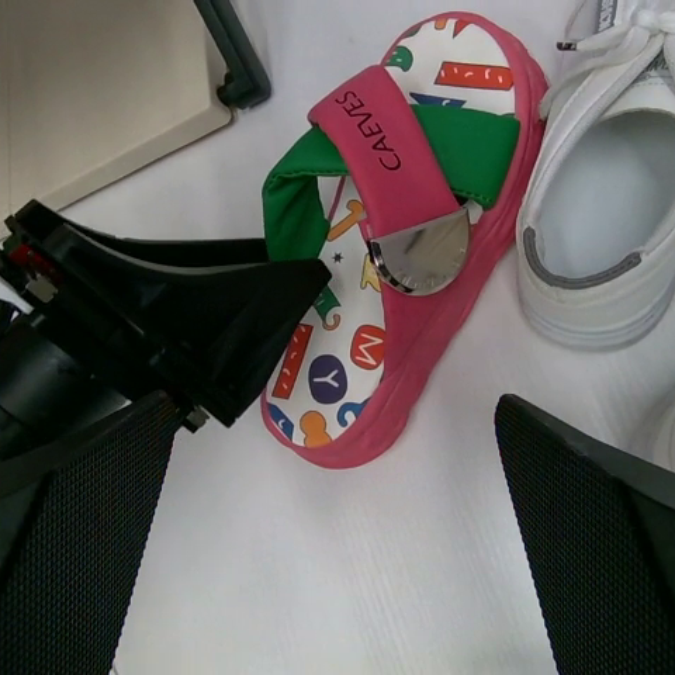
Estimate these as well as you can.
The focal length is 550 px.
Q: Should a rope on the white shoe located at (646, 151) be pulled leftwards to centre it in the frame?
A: Yes
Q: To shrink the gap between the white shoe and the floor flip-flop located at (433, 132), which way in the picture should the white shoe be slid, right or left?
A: Left
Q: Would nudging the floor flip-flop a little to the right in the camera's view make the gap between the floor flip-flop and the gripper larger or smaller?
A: Larger
